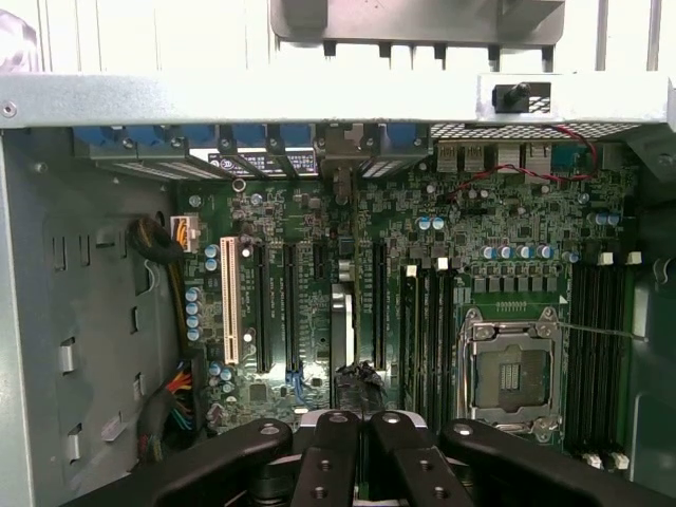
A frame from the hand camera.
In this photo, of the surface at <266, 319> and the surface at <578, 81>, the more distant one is the surface at <266, 319>.
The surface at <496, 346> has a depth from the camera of 29.6 centimetres.
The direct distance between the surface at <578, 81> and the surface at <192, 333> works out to 25.6 centimetres.
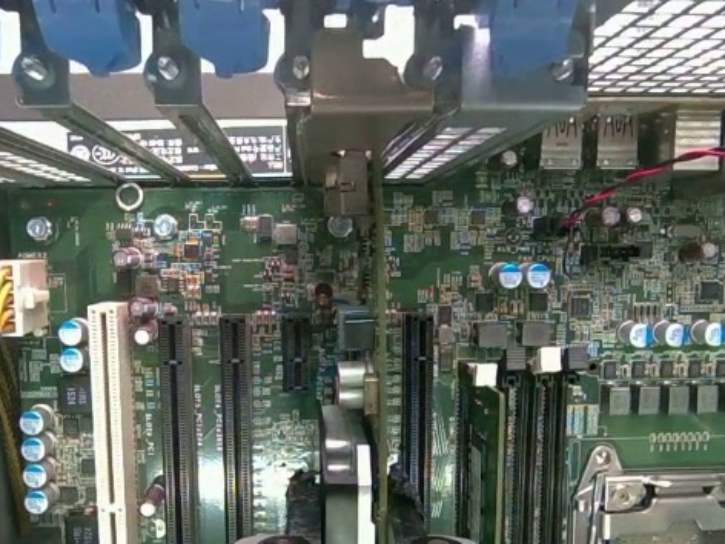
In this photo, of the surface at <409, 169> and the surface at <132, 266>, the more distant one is the surface at <132, 266>.
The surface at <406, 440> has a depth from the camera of 20.8 centimetres.
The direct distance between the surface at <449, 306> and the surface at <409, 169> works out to 5.8 centimetres.
